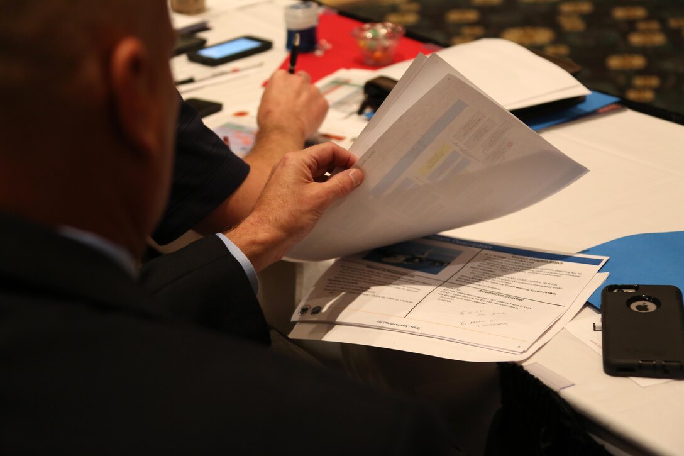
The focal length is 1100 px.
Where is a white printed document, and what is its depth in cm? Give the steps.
Pixel: (453, 292)
Endpoints: (297, 306), (590, 290)
Size in pixels = sqrt((590 - 297)^2 + (306 - 290)^2) = 293 px
True size: about 28.1 cm
Distance = focal length * true size / size in pixels = 1100 * 28.1 / 293 = 105.5 cm
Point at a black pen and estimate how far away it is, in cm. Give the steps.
Pixel: (293, 54)
Endpoints: (290, 74), (297, 33)
Size in pixels = sqrt((297 - 290)^2 + (74 - 33)^2) = 42 px
True size: about 5.3 cm
Distance = focal length * true size / size in pixels = 1100 * 5.3 / 42 = 138.8 cm
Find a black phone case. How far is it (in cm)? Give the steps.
Pixel: (232, 56)
Endpoints: (188, 60), (272, 44)
Size in pixels = sqrt((272 - 188)^2 + (60 - 44)^2) = 86 px
True size: about 12.6 cm
Distance = focal length * true size / size in pixels = 1100 * 12.6 / 86 = 161.2 cm
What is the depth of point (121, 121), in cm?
78.3
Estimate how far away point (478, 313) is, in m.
1.020
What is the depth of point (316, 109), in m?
1.384
